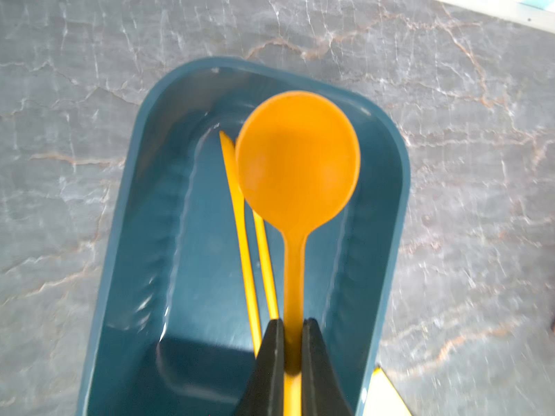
Q1. Which is the far one, pixel column 413, row 388 or pixel column 155, row 110?
A1. The more distant is pixel column 413, row 388.

Q2. What's the depth to pixel column 412, row 316?
A2. The camera is 8 in from pixel column 412, row 316.

Q3. Tell me which of pixel column 203, row 360 and pixel column 297, row 371 is more distant from the lens.
A3. Farther: pixel column 203, row 360

Q4. Next, the distance between pixel column 297, row 371 and pixel column 412, row 316.
A4. Roughly 7 in in a straight line.

Q5. Say whether pixel column 416, row 378 is located less than 4.1 in from the camera that shot this. True or false?
A5. False.

Q6. Guess how far pixel column 118, row 121 is from the lens.
A6. About 8 in from the camera.

Q7. Please estimate how far pixel column 155, row 110 lies from pixel column 203, row 360.
A7. Around 7 in, point to point.

